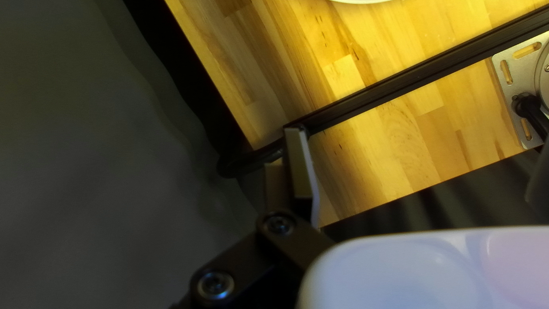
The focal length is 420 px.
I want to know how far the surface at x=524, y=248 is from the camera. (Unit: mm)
From where the picture was taken, the surface at x=524, y=248 is about 77 mm away.
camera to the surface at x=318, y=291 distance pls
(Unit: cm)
The distance from the camera to the surface at x=318, y=291 is 7.2 cm.
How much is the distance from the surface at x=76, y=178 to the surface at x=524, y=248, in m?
The surface at x=76, y=178 and the surface at x=524, y=248 sit about 0.367 m from each other.
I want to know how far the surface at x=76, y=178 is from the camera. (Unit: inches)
The surface at x=76, y=178 is at a depth of 14.5 in.
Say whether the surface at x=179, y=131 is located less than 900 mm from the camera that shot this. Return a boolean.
true
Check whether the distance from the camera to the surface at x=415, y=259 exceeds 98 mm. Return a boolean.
false
